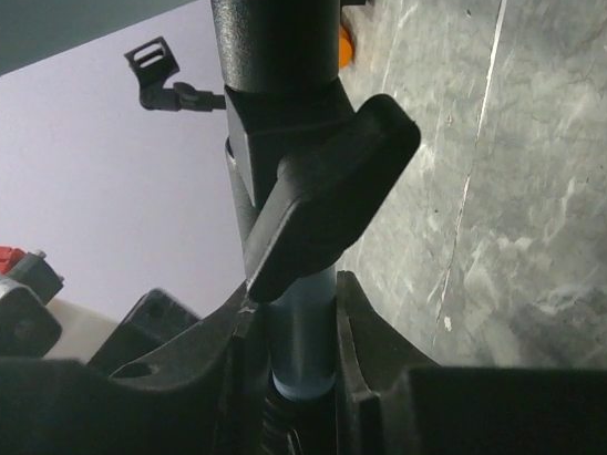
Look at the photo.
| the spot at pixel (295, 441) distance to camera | 0.127m |
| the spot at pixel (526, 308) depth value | 0.138m |
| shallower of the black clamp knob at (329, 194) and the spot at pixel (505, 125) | the black clamp knob at (329, 194) |
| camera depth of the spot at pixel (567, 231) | 0.119m |
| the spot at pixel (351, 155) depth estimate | 0.075m |
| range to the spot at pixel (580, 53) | 0.112m |
